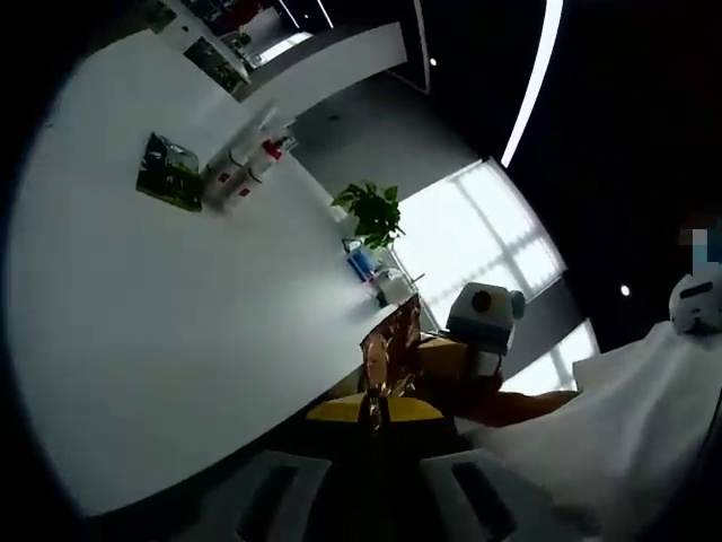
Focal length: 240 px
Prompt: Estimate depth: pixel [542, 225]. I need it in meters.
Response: 2.249 meters.

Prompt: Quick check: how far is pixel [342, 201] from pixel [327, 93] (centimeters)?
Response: 203.3 centimeters.

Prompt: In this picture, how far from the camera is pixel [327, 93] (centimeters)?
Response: 210.0 centimeters.

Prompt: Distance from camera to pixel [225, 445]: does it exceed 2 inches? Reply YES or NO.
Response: YES.

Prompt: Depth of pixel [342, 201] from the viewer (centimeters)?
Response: 124.2 centimeters.

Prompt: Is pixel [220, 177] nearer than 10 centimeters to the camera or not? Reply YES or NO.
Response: NO.

